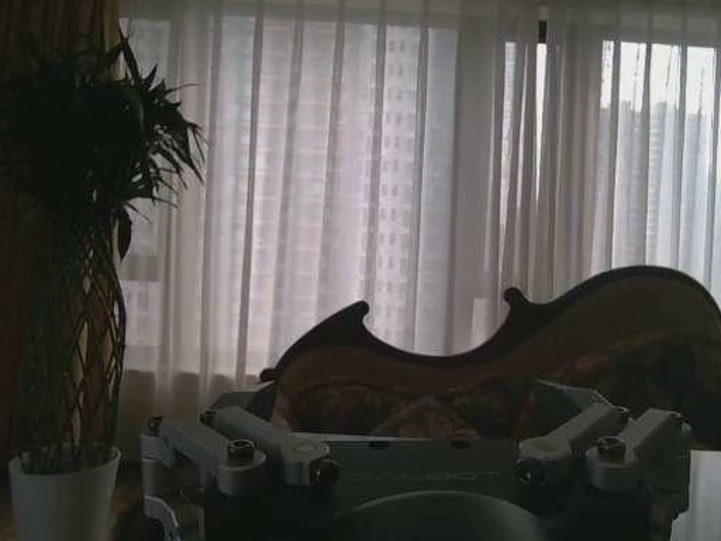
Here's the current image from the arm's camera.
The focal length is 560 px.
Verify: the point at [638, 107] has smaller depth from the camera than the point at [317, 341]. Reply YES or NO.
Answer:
NO
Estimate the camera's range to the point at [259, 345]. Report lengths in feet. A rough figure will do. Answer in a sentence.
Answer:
It's 8 feet away.
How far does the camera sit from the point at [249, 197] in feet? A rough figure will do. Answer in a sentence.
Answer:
It's about 8 feet away.
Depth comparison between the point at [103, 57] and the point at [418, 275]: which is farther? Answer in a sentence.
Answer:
My answer is the point at [418, 275].
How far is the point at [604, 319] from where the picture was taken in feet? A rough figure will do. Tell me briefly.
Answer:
Around 6 feet.
